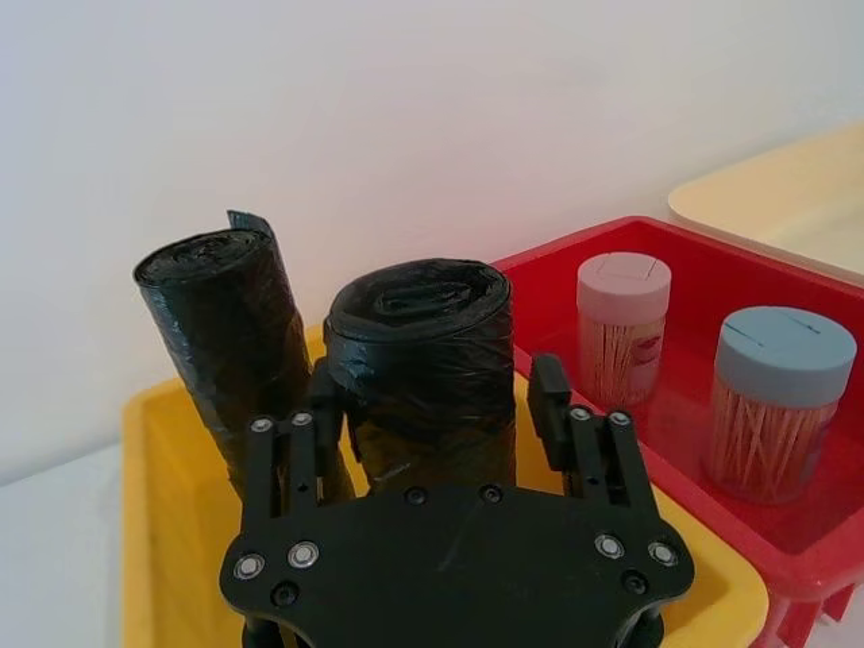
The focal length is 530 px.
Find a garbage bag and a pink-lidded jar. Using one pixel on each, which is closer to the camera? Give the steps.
Garbage bag: at (421, 353), depth ~ 14.7 cm
Pink-lidded jar: at (621, 331), depth ~ 30.6 cm
Comparison: 14.7 < 30.6
Answer: garbage bag
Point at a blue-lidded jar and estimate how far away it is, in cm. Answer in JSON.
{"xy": [782, 405], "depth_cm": 22.9}
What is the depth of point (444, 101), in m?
0.36
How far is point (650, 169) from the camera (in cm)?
47.1
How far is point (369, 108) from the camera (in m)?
0.34
